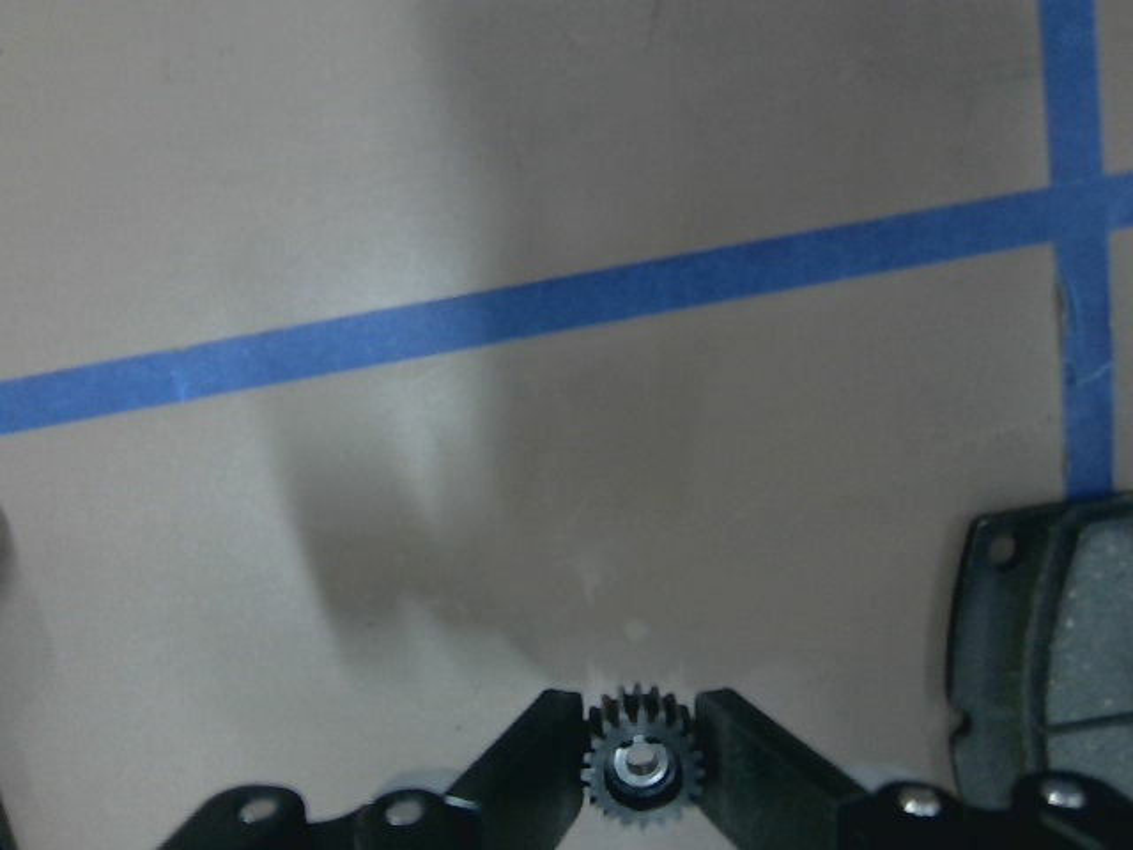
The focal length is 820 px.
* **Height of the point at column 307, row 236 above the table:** 0.0 inches
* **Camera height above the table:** 6.1 inches
